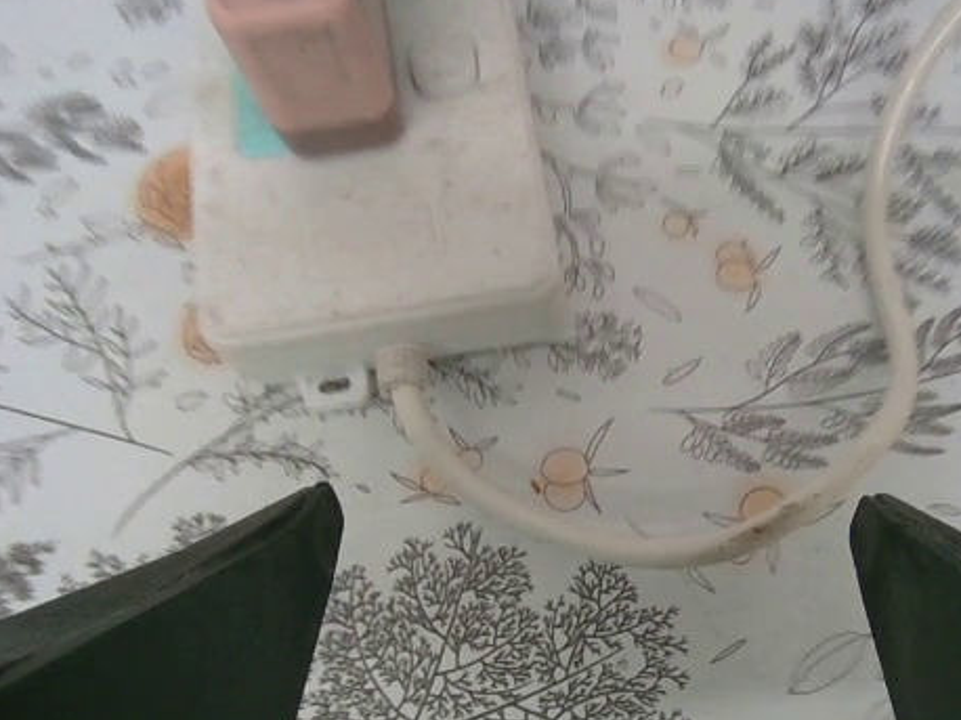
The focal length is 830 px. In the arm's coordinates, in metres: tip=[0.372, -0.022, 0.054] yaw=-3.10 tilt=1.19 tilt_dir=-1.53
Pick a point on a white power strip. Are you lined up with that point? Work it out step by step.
White power strip: pixel (334, 261)
Going straight down, the gripper lands at: (595, 548)
Error right in the picture ≈ -0.056 m
Error up in the picture ≈ 0.056 m
Picture right, in the arm's axes = (cos(yaw), sin(yaw)) = (cos(-3.10), sin(-3.10)) = (-0.999, -0.042)
Picture up, in the arm's axes = (-sin(yaw), cos(yaw)) = (0.042, -0.999)
Move = error right * picture right + error up * picture up = -0.056 * (-0.999, -0.042) + 0.056 * (0.042, -0.999) = (0.058, -0.054) m
Target = tip + move = (0.372, -0.022) + (0.058, -0.054) = (0.430, -0.076) m
Distance to move = sqrt(0.058^2 + (-0.054)^2) = 0.079 m
Lined up (within 0.02 m)? 0.079 >= 0.02, so no
